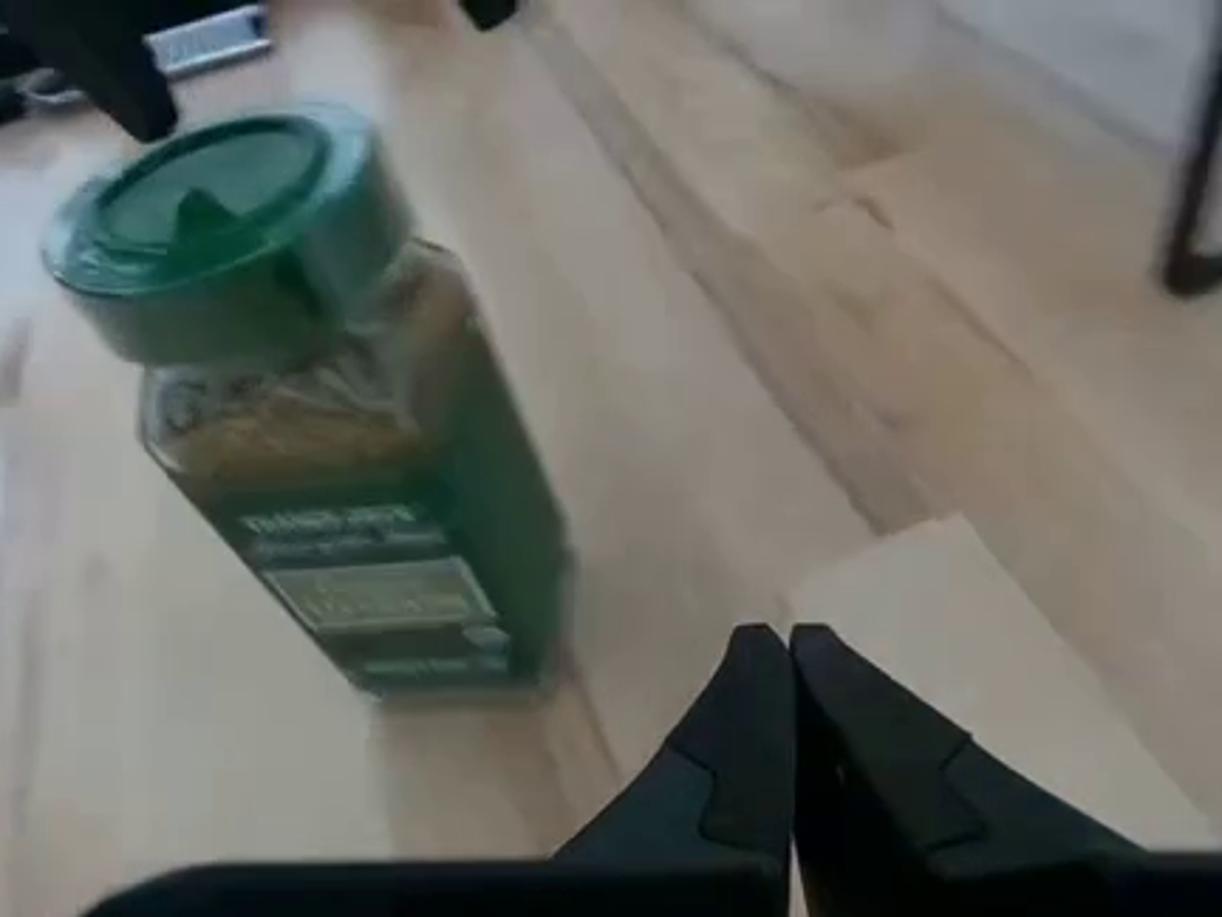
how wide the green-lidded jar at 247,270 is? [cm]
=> Maybe 5.0 centimeters.
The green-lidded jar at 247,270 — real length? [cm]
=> Best guess, 10.6 centimeters.
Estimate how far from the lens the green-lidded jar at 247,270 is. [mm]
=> Depth: 111 millimeters.
